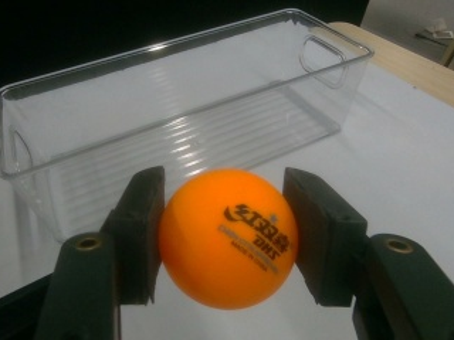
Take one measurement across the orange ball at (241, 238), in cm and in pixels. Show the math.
Physical span ≈ 3.3 cm
Edges: (159, 238), (297, 238)
Apparent span = 297 − 159 = 138 px
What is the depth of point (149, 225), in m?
0.065
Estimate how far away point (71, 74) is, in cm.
23.0
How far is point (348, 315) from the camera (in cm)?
17.2
